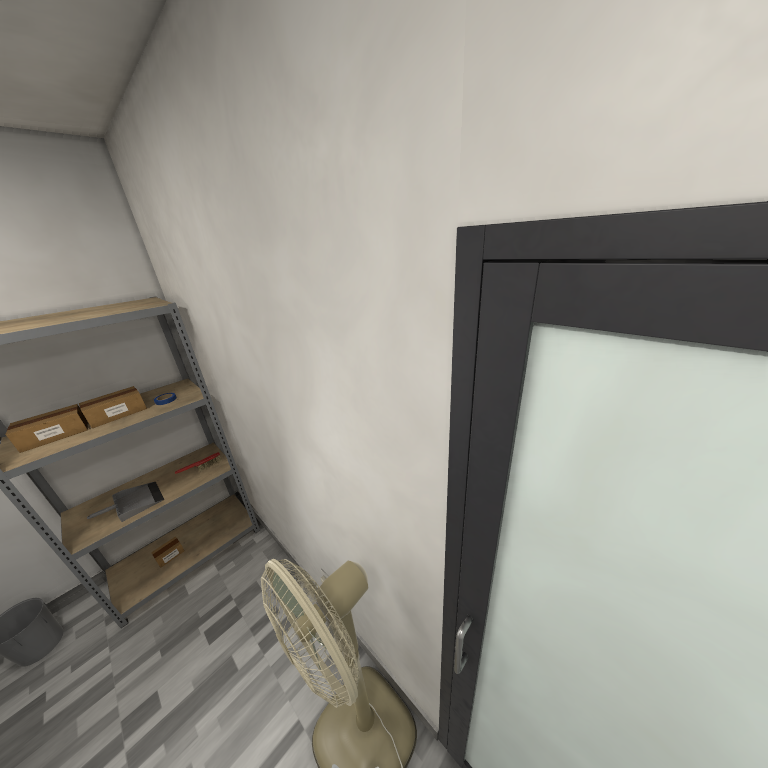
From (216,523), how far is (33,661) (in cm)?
105.4

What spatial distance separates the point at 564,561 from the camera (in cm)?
53.2

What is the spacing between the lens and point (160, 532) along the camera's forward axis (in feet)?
7.52

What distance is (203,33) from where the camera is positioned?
68.5 centimetres

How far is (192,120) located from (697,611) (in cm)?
152.3

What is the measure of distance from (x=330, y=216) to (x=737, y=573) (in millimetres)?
828

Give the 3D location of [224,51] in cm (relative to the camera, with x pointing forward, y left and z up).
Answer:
(65.7, 35.0, 73.0)

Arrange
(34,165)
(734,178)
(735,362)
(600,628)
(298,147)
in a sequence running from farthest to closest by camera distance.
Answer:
(34,165), (298,147), (600,628), (735,362), (734,178)

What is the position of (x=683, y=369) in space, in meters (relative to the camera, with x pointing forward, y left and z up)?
(0.330, -0.330, 0.016)

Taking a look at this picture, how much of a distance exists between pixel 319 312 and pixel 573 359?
0.58 metres

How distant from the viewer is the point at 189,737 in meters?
1.41

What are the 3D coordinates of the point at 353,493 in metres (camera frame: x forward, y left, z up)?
(1.028, 0.105, -0.376)

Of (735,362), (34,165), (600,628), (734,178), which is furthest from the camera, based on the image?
(34,165)

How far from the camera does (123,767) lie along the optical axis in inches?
52.60

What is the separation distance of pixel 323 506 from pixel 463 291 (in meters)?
1.13

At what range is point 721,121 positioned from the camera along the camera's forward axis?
0.25 metres

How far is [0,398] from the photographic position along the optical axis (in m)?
1.55

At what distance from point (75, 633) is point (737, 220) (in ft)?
10.40

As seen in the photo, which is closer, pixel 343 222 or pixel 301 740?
pixel 343 222

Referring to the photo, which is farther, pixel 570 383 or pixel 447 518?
pixel 447 518

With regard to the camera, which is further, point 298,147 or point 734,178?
point 298,147

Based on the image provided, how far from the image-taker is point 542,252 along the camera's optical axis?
374mm

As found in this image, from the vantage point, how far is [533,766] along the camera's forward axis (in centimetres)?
86.9
